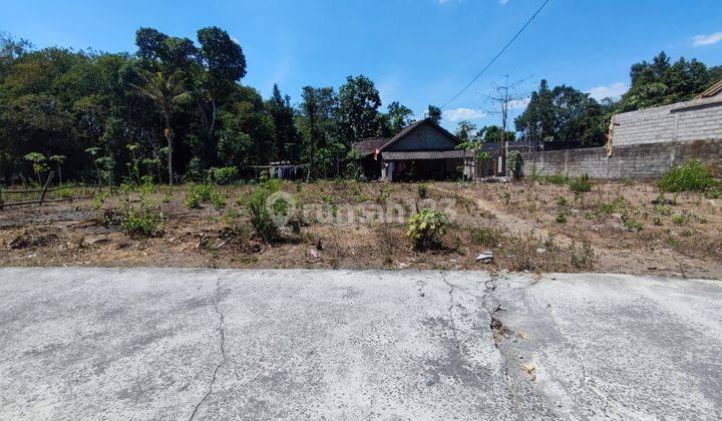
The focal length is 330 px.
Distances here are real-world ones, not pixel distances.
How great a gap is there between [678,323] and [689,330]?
0.40 ft

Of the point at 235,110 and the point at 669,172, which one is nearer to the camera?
the point at 669,172

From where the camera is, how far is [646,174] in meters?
12.9

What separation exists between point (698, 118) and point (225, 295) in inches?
598

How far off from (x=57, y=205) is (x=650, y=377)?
54.2 feet

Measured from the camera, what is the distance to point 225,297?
3.77m

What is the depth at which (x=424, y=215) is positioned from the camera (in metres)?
5.47

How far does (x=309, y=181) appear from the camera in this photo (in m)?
22.5

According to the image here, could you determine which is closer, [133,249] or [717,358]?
[717,358]

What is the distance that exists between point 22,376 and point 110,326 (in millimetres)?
730

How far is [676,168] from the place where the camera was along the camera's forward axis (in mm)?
11242

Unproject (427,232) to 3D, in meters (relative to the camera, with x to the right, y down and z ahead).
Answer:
(1.11, 0.36, 5.54)

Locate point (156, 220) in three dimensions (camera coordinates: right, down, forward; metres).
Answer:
(-4.39, 0.20, 7.15)

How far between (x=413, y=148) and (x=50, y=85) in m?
27.4

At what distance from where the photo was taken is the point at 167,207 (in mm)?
11125

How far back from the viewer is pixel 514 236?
6523mm

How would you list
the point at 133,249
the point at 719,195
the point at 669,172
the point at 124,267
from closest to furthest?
the point at 124,267, the point at 133,249, the point at 719,195, the point at 669,172

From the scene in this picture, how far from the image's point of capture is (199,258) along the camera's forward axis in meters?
5.29

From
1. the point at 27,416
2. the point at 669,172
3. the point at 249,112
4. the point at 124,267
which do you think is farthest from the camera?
the point at 249,112

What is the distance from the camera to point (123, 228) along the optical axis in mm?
7219

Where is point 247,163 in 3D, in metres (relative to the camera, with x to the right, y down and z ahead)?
(-8.65, -3.54, 25.27)

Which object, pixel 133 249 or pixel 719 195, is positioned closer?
pixel 133 249

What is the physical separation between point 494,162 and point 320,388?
2741 cm
